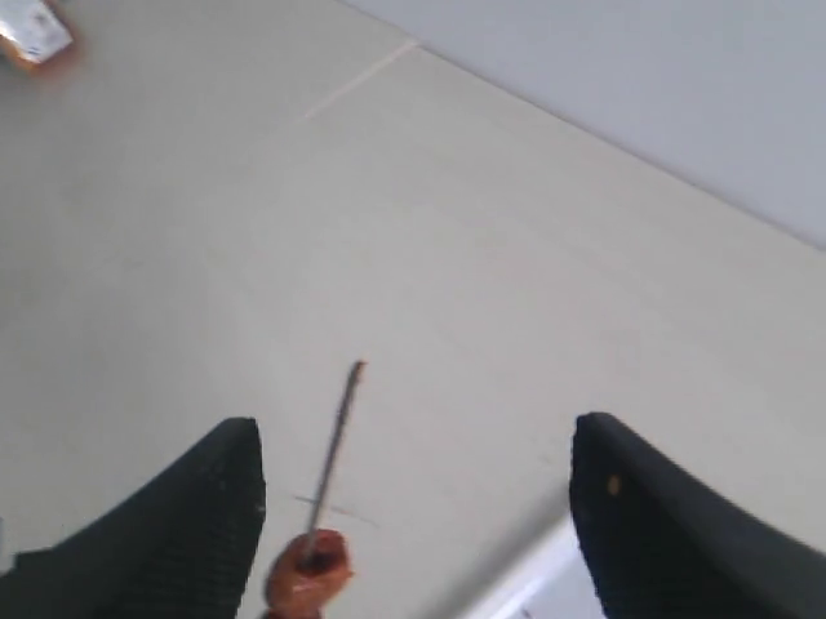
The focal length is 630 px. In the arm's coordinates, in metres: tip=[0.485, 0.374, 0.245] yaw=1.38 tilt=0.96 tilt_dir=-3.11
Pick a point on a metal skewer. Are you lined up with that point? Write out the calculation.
Metal skewer: pixel (356, 368)
Where the gripper would land if lowered straight down: (551, 615)
Error right in the picture ≈ -0.124 m
Error up in the picture ≈ 0.163 m
Picture right, in the arm's axes = (cos(yaw), sin(yaw)) = (cos(1.38), sin(1.38)) = (0.190, 0.982)
Picture up, in the arm's axes = (-sin(yaw), cos(yaw)) = (-0.982, 0.190)
Move = error right * picture right + error up * picture up = -0.124 * (0.190, 0.982) + 0.163 * (-0.982, 0.190) = (-0.184, -0.091) m
Goal = tip + move = (0.485, 0.374) + (-0.184, -0.091) = (0.301, 0.283) m
Distance to move = sqrt((-0.184)^2 + (-0.091)^2) = 0.205 m
Lined up (within 0.02 m)? 0.205 >= 0.02, so no
